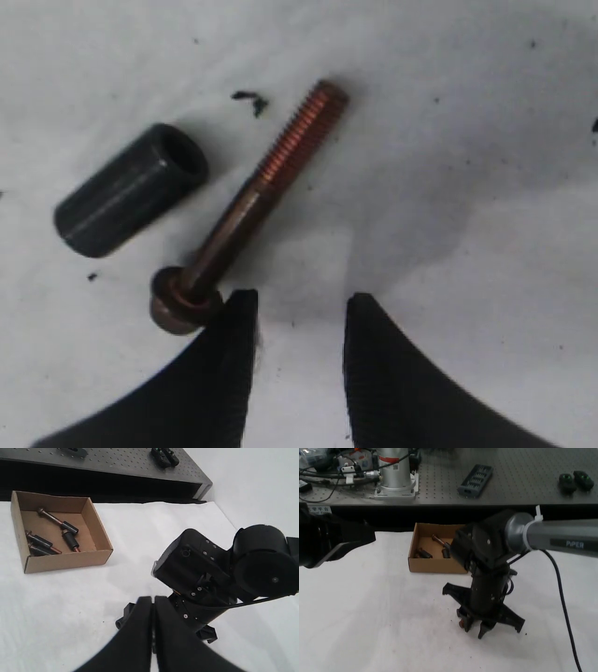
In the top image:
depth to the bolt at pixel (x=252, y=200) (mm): 110
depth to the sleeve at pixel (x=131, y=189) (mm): 103
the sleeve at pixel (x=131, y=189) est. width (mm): 16
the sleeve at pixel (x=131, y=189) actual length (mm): 38
